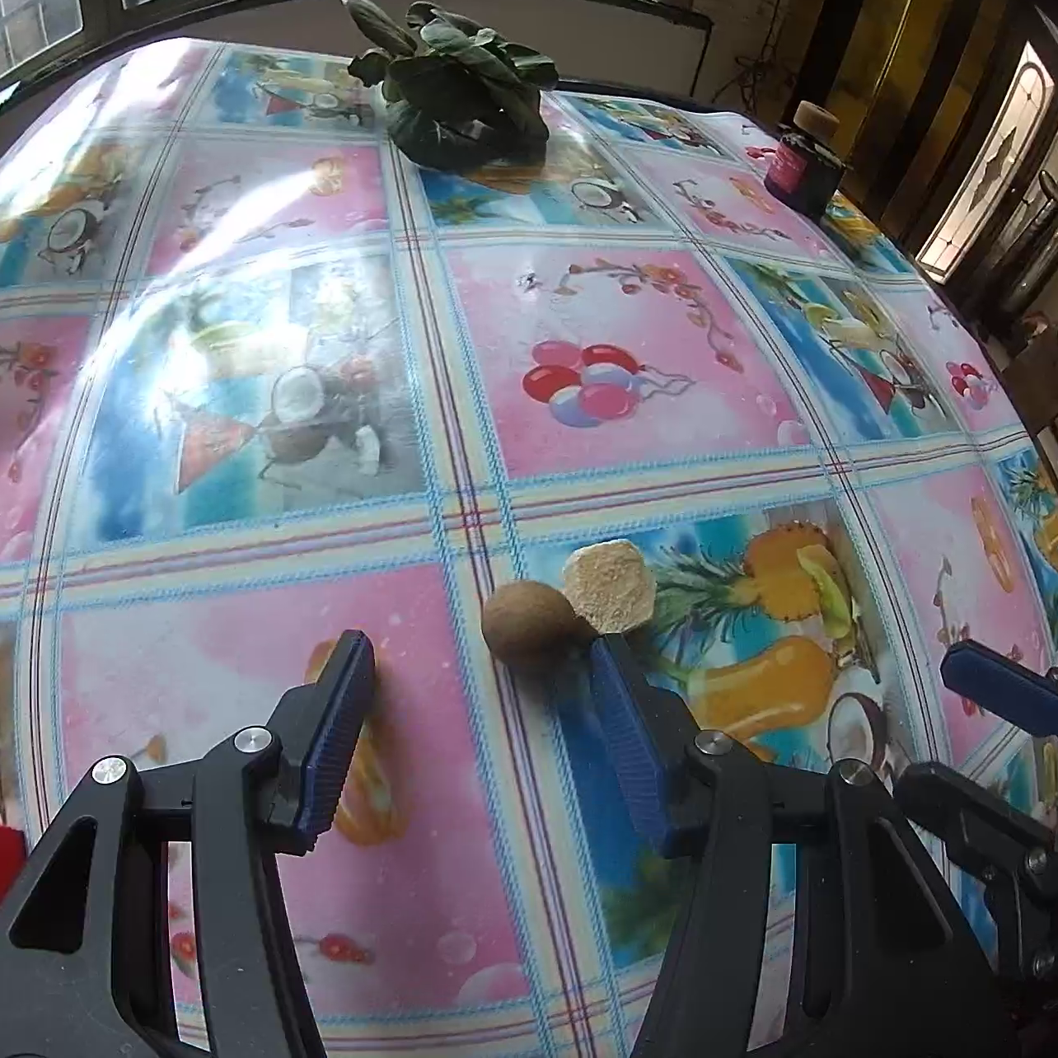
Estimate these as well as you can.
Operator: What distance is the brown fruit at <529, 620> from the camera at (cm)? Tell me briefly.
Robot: Close to 11.6 centimetres.
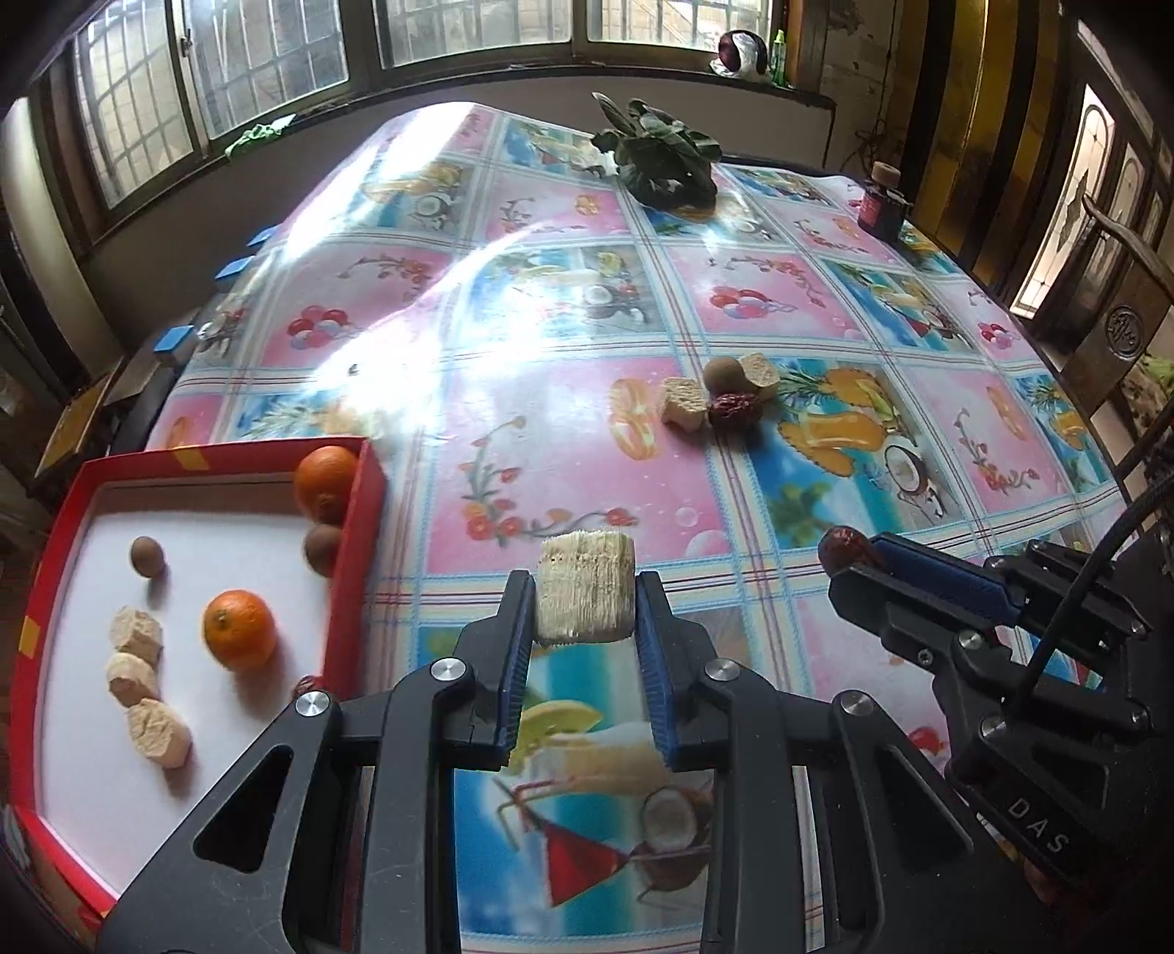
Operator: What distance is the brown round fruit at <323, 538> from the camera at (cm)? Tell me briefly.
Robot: Close to 15.5 centimetres.
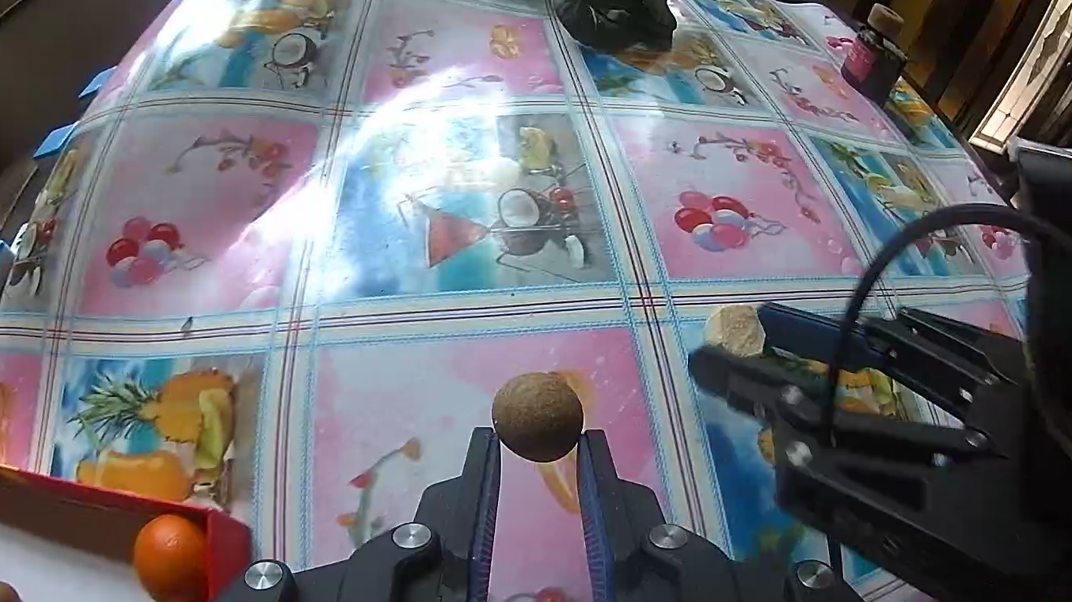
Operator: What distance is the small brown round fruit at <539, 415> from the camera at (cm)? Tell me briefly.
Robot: Close to 11.7 centimetres.
